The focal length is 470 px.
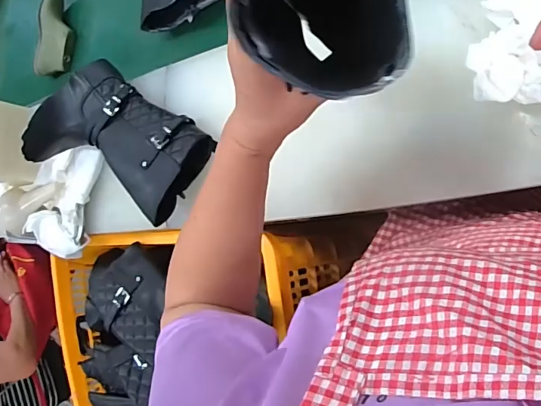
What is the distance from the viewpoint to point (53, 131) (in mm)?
699

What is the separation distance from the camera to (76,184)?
78.1cm

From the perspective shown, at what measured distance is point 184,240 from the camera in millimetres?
412

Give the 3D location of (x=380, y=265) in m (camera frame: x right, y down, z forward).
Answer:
(0.080, 0.047, 0.341)

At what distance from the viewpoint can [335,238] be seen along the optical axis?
82.7 centimetres

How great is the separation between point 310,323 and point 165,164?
35.8 cm

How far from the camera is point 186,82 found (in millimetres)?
686

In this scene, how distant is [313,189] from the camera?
0.542 meters

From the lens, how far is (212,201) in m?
0.385

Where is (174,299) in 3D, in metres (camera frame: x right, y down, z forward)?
(-0.093, 0.090, 0.427)

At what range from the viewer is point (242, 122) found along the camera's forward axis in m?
0.346

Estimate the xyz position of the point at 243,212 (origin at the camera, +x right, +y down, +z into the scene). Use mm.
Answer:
(-23, 8, 389)

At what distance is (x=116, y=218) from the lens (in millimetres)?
772
